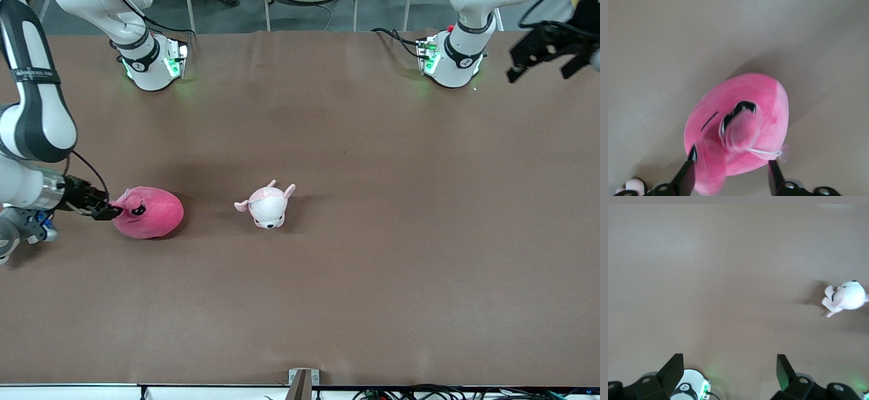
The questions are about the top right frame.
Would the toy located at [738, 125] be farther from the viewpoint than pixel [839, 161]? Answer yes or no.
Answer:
No
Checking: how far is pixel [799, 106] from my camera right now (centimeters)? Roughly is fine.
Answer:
I'd say 34 cm.
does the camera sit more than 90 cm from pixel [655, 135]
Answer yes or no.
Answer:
No
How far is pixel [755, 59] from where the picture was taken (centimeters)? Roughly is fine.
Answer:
Roughly 32 cm from the viewpoint.
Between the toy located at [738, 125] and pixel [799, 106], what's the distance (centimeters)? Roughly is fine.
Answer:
approx 20 cm
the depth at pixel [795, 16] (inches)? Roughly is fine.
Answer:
I'd estimate 11 in.
